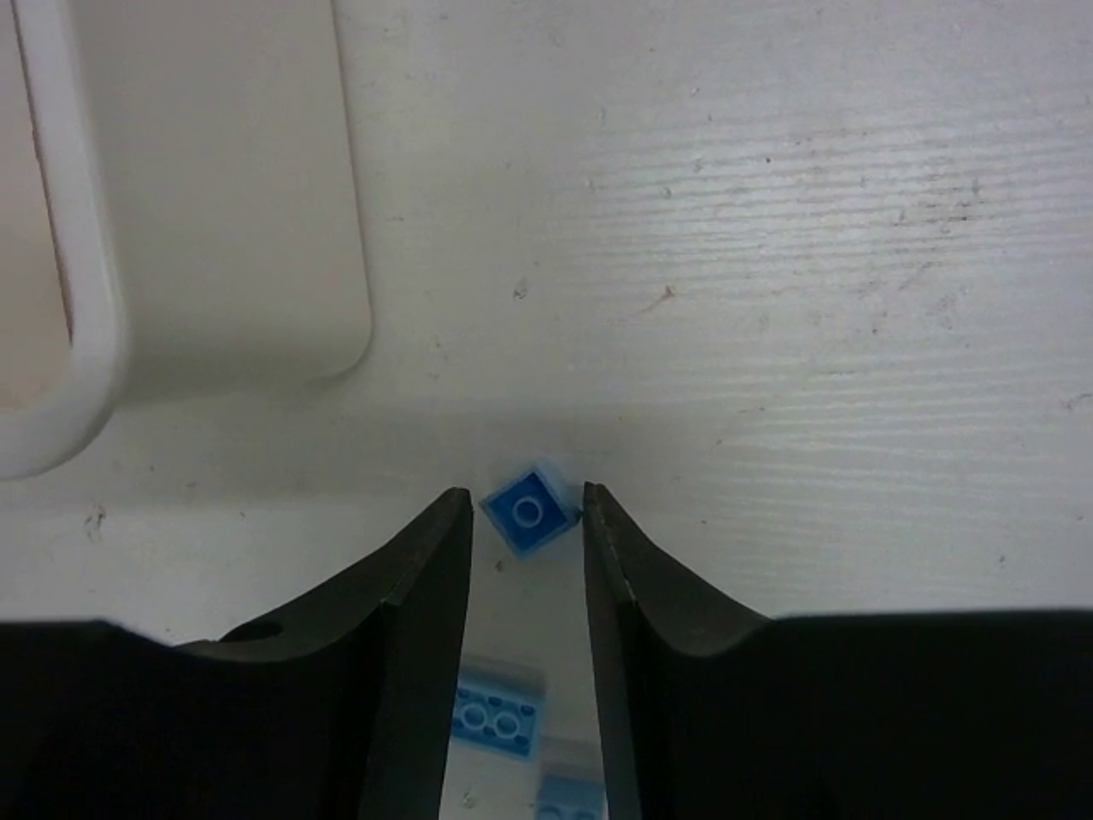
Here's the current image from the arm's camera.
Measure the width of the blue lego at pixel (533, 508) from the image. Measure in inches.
~0.7 inches
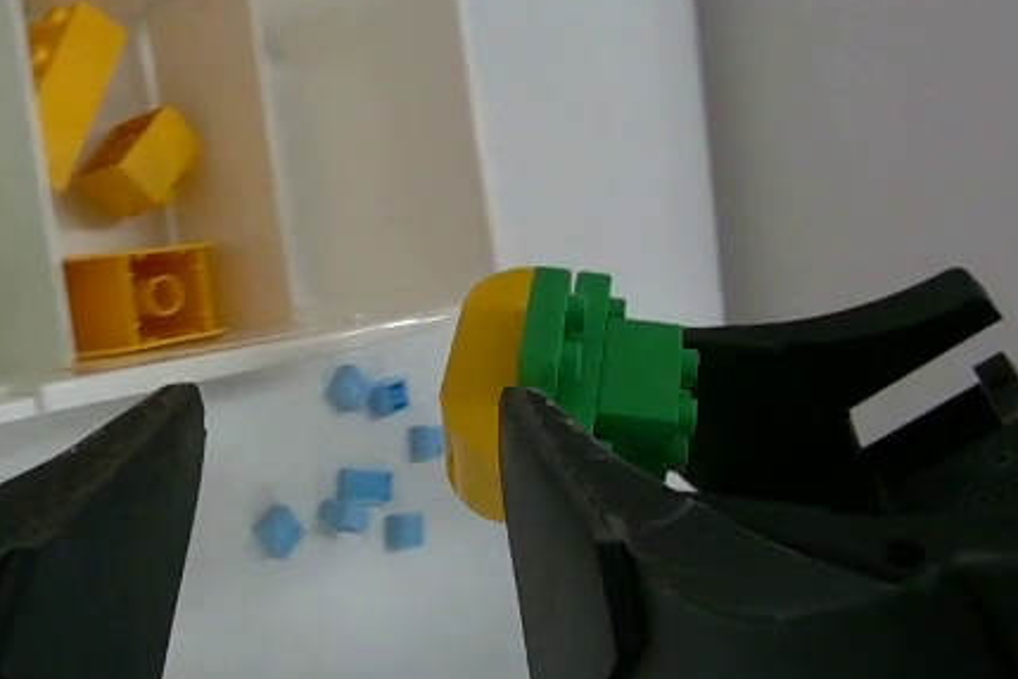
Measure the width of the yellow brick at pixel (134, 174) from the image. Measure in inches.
~1.7 inches
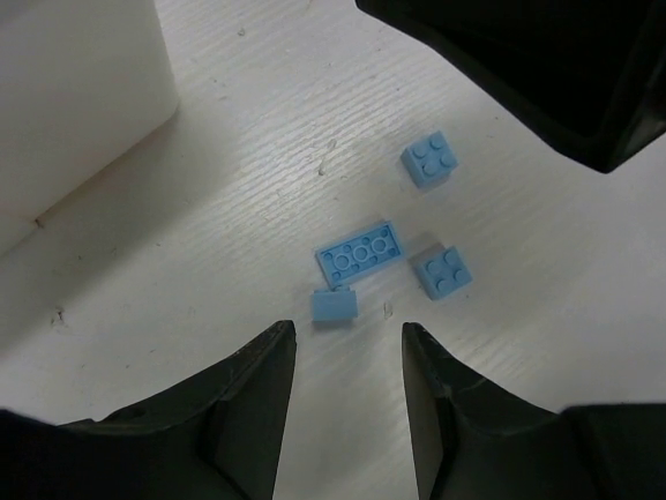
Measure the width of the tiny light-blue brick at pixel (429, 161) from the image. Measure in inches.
~0.7 inches
